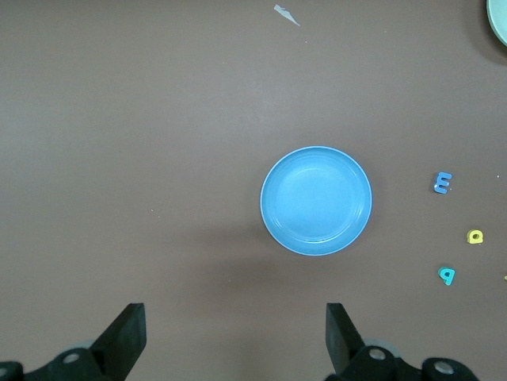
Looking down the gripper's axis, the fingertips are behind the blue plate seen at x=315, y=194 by 40.3 cm.
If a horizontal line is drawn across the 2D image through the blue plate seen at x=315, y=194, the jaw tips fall below it.
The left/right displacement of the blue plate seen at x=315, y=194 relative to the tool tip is 11.9 cm right.
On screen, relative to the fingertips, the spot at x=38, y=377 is lower.
